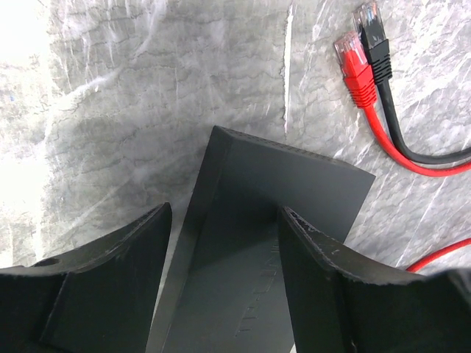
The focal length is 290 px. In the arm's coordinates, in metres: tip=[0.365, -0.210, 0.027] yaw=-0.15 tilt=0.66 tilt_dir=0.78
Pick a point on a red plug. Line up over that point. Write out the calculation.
Red plug: pixel (357, 71)
Spot straight below the gripper: (223, 212)
Error right in the picture ≈ 0.080 m
Error up in the picture ≈ 0.069 m
Picture right, in the arm's axes = (cos(yaw), sin(yaw)) = (cos(-0.15), sin(-0.15)) = (0.989, -0.149)
Picture up, in the arm's axes = (-sin(yaw), cos(yaw)) = (0.149, 0.989)
Move = error right * picture right + error up * picture up = 0.080 * (0.989, -0.149) + 0.069 * (0.149, 0.989) = (0.089, 0.056) m
New position = tip + move = (0.365, -0.210) + (0.089, 0.056) = (0.454, -0.154) m
Length of the move = sqrt(0.089^2 + 0.056^2) = 0.105 m
Already lined up (within 0.02 m)? 0.105 >= 0.02, so no
